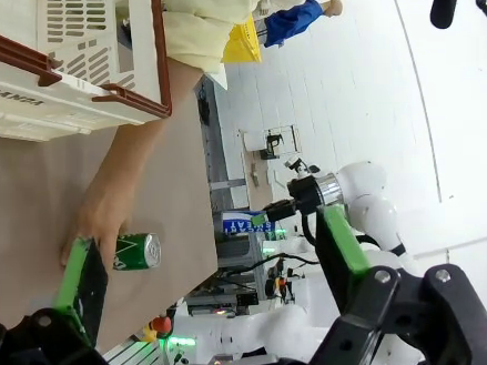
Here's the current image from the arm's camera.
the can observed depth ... 0.531 metres.
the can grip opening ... 0.062 metres.
